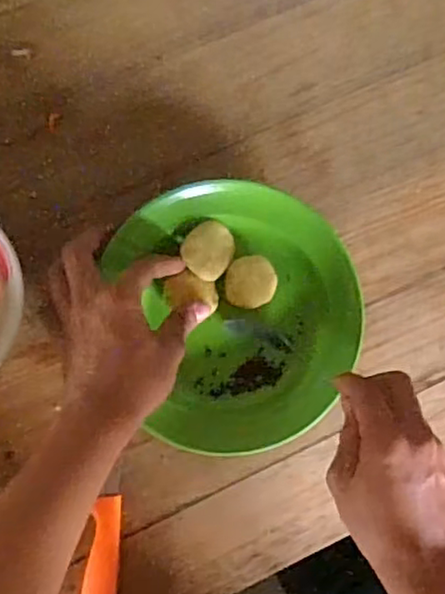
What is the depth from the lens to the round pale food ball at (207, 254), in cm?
53.7
